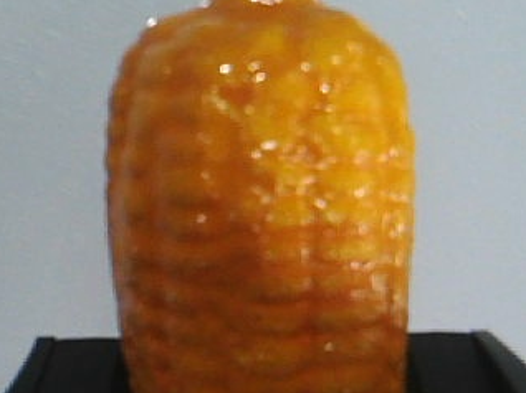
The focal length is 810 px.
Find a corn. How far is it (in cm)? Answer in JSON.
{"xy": [262, 151], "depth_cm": 8.8}
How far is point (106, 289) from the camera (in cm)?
21.7
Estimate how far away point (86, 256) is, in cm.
21.7
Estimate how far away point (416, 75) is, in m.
0.23
